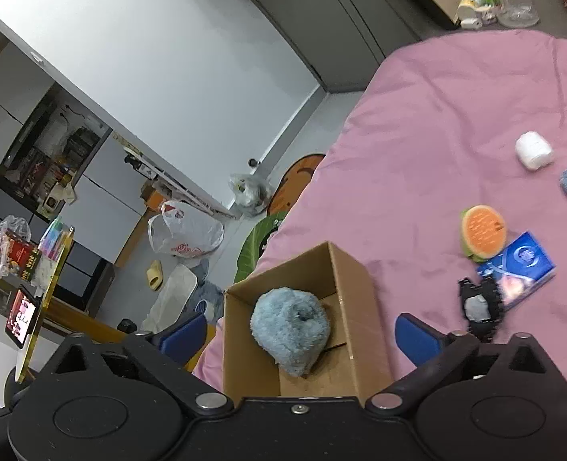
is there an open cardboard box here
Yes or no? yes
